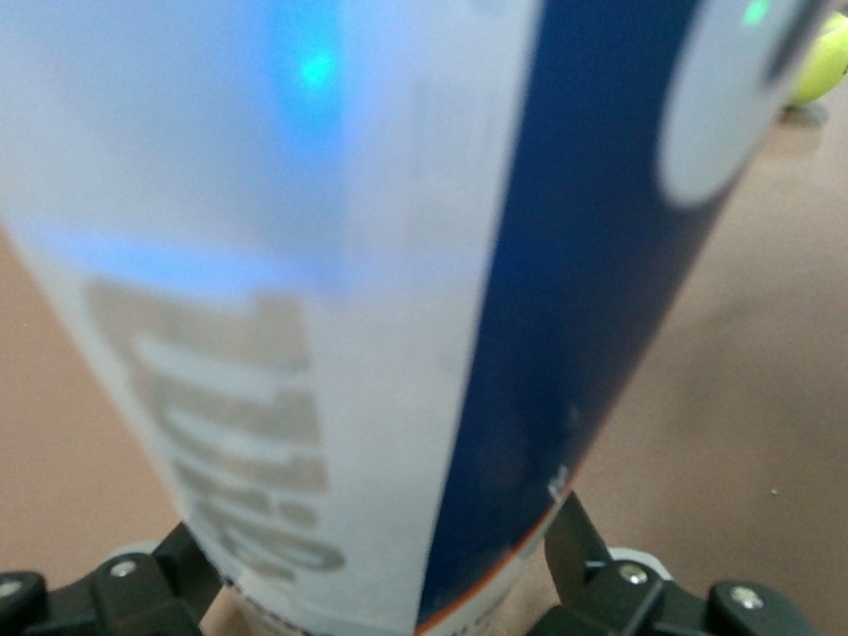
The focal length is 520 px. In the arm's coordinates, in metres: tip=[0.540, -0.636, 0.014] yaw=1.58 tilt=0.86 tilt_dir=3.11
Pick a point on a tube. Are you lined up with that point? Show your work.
Tube: at (331, 292)
Spot straight below the gripper: (395, 517)
Offset right in the picture ≈ -0.011 m
Offset up in the picture ≈ 0.005 m
Picture right, in the arm's axes = (cos(yaw), sin(yaw)) = (cos(1.58), sin(1.58)) = (-0.009, 1.000)
Picture up, in the arm's axes = (-sin(yaw), cos(yaw)) = (-1.000, -0.009)
Move = offset right × picture right + offset up × picture up = -0.011 × (-0.009, 1.000) + 0.005 × (-1.000, -0.009) = (-0.005, -0.011) m
Goal = tip + move = (0.540, -0.636) + (-0.005, -0.011) = (0.535, -0.647) m
Distance to move = √((-0.005)² + (-0.011)²) = 0.012 m
Lined up (within 0.02 m)? 0.012 < 0.02, so yes
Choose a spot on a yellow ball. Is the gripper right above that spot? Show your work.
Yellow ball: at (824, 60)
Spot straight below the gripper: (395, 517)
Offset right in the picture ≈ 0.299 m
Offset up in the picture ≈ 0.320 m
Picture right, in the arm's axes = (cos(yaw), sin(yaw)) = (cos(1.58), sin(1.58)) = (-0.009, 1.000)
Picture up, in the arm's axes = (-sin(yaw), cos(yaw)) = (-1.000, -0.009)
Move = offset right × picture right + offset up × picture up = 0.299 × (-0.009, 1.000) + 0.320 × (-1.000, -0.009) = (-0.323, 0.296) m
Goal = tip + move = (0.540, -0.636) + (-0.323, 0.296) = (0.217, -0.340) m
Distance to move = √((-0.323)² + 0.296²) = 0.438 m
Lined up (within 0.02 m)? 0.438 ≥ 0.02, so no
